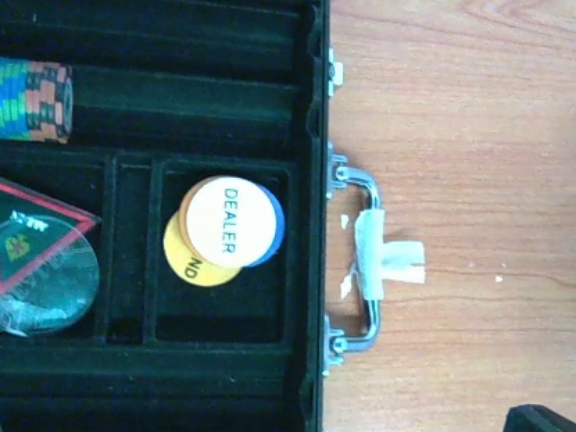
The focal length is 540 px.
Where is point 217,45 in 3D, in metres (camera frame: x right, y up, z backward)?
(-0.040, 0.097, -0.311)

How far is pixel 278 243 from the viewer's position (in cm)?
29.6

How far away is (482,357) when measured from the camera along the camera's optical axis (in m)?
0.338

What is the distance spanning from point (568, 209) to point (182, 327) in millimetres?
261

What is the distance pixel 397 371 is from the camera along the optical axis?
0.323 meters

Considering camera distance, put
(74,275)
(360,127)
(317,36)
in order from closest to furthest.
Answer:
(74,275), (317,36), (360,127)

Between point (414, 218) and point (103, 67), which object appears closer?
point (103, 67)

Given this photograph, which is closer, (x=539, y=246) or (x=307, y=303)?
(x=307, y=303)

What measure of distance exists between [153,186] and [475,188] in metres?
0.201

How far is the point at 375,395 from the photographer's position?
0.318 meters

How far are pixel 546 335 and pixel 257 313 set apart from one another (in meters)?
0.188

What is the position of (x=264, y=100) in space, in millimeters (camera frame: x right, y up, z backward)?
(-14, 64, -307)

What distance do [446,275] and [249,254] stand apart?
13.0 cm

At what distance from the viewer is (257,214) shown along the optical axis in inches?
11.42

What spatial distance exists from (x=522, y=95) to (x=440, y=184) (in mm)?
87

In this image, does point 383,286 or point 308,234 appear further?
point 383,286

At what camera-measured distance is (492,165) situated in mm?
358

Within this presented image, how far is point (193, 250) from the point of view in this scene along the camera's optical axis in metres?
0.282

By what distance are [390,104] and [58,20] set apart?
0.200m

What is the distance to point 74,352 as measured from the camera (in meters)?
0.266

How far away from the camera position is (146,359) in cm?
27.6

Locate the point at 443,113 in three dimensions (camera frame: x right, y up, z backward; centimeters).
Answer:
(9.8, 6.5, -35.5)

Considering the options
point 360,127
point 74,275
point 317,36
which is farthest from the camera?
point 360,127
